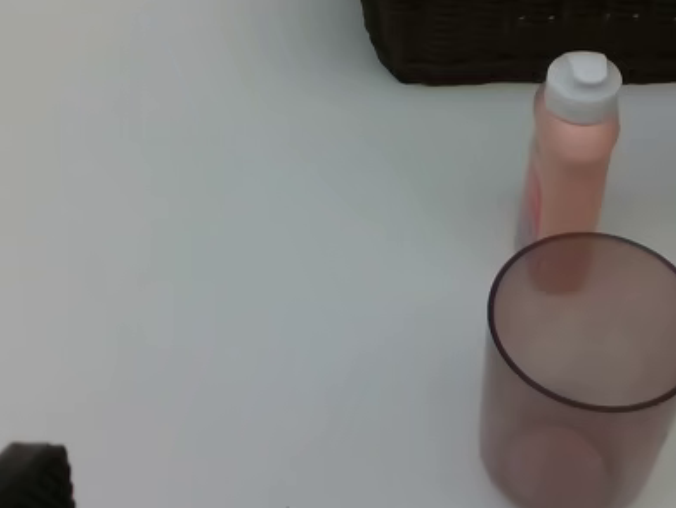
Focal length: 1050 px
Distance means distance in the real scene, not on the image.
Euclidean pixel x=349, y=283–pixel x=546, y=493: 5.5 inches
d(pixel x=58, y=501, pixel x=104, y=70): 19.3 inches
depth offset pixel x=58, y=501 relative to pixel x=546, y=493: -10.6 inches
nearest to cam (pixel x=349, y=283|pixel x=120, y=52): pixel x=349, y=283
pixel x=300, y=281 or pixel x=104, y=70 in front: pixel x=300, y=281
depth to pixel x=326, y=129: 21.5 inches
